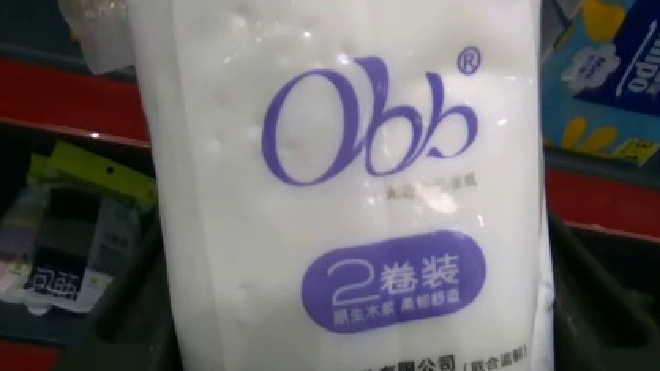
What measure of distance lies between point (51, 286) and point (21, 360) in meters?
0.100

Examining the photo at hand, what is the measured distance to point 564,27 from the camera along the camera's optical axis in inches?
12.04

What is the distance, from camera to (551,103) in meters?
0.348

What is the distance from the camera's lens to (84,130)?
311mm

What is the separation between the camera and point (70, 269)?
606 millimetres

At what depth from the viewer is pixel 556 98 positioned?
0.346m

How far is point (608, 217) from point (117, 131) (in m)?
0.350

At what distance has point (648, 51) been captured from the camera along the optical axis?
1.034 ft

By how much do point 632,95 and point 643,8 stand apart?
0.207 ft

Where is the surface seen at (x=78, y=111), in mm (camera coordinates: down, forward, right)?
(-45, 309, -153)

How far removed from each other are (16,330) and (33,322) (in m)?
0.020

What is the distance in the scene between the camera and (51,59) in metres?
0.304

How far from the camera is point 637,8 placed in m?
0.296

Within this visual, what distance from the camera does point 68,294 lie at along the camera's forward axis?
592 mm

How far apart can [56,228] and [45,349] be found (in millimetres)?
147

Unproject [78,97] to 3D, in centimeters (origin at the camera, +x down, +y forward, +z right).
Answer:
(-5.3, 30.8, -15.2)

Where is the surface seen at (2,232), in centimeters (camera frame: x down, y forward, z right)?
(6.0, 63.2, -41.5)

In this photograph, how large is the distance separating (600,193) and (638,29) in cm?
12.8
